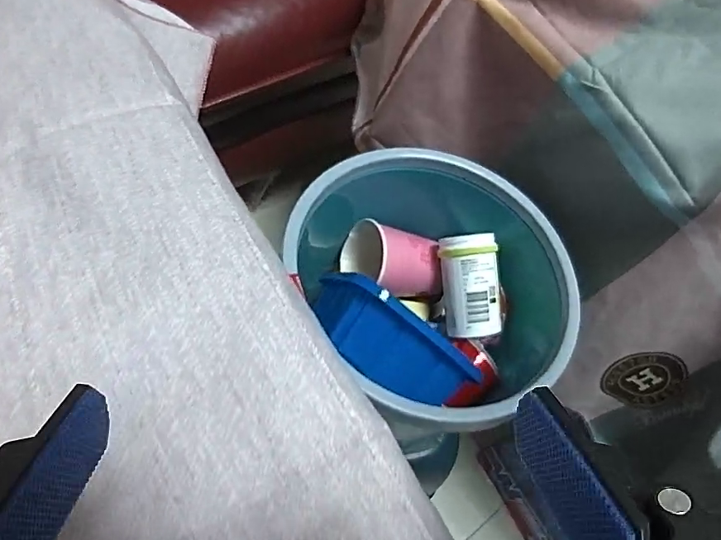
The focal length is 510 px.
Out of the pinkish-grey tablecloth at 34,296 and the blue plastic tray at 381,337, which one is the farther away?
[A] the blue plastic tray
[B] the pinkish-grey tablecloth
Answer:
[A] the blue plastic tray
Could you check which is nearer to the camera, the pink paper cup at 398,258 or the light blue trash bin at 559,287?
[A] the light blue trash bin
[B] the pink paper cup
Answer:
[A] the light blue trash bin
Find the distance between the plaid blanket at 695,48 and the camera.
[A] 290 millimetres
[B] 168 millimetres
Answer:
[A] 290 millimetres
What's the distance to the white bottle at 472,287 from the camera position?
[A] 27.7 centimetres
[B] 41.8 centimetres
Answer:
[B] 41.8 centimetres
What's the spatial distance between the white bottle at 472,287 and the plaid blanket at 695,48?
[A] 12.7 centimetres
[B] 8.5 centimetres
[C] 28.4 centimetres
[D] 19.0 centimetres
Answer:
[C] 28.4 centimetres
